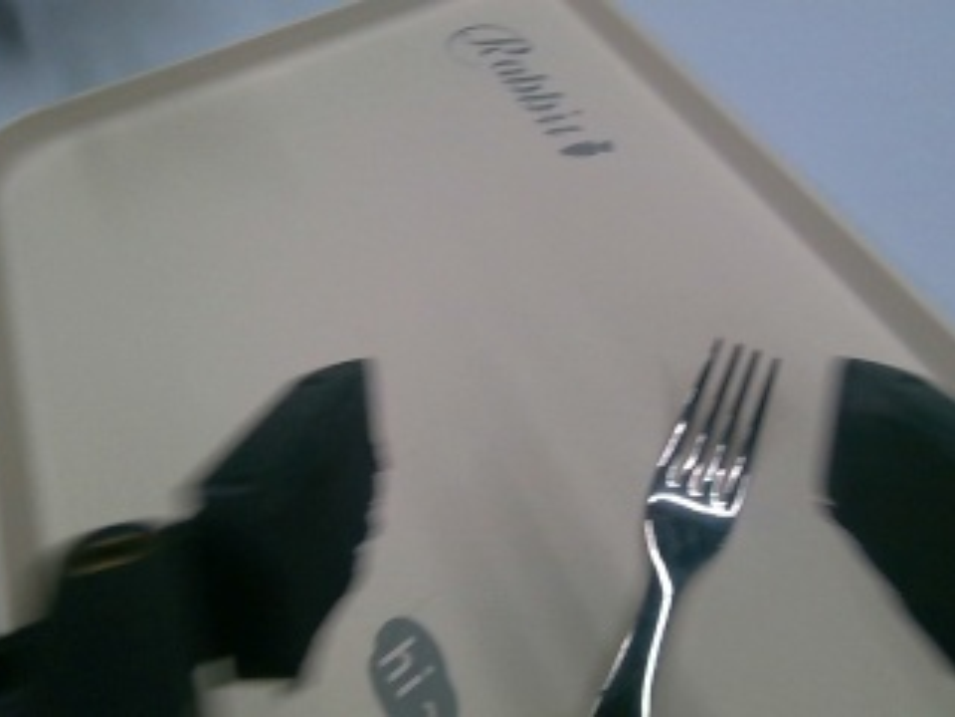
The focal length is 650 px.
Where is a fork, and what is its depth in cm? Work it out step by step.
Location: (699, 485)
Endpoints: (645, 524), (720, 545)
Size in the image = sqrt((720 - 645)^2 + (545 - 524)^2) = 78 px
Real size ≈ 2.1 cm
Distance = focal length * real size / size in the image = 650 * 2.1 / 78 = 17.5 cm
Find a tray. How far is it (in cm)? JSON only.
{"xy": [434, 186], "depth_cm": 24.7}
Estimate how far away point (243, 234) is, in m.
0.238
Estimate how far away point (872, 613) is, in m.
0.166
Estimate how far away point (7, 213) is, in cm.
24.8
